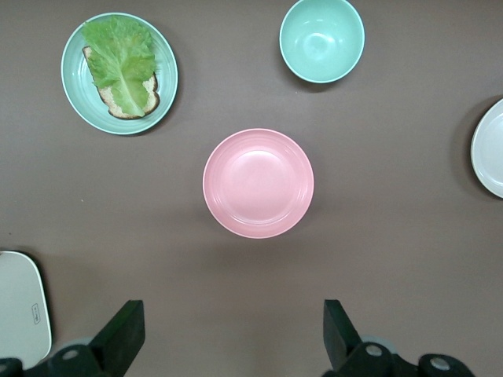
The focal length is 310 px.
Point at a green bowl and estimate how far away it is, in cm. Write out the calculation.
Position in the image: (322, 33)
Edge pixels: (279, 41), (364, 41)
Size in pixels = 364 − 279 = 85 px
Physical size ≈ 13.5 cm
Depth = focal length × physical size ÷ size in pixels = 310 × 13.5 ÷ 85 = 49.2 cm
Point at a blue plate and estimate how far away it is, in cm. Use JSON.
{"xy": [81, 92], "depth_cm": 53.2}
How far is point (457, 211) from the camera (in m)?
0.570
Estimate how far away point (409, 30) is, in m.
0.522
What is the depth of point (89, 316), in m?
0.610
